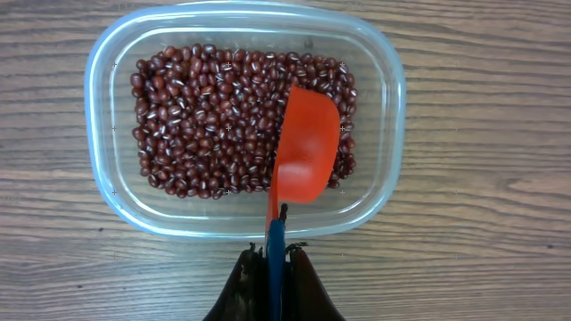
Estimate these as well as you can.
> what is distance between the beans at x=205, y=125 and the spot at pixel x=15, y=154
14.9 cm
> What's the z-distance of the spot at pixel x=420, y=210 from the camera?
24.3 cm
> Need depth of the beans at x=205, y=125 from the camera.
17.4 cm
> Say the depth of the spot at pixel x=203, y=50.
16.3 cm
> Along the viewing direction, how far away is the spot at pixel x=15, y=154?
20.5 cm
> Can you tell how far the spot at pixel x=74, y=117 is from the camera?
20.5 cm
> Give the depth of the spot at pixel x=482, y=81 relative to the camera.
22.9 cm
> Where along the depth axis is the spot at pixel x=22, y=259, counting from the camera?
21.8 cm
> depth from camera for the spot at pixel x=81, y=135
20.7 cm
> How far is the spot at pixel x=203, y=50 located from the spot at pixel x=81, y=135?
11.9 cm
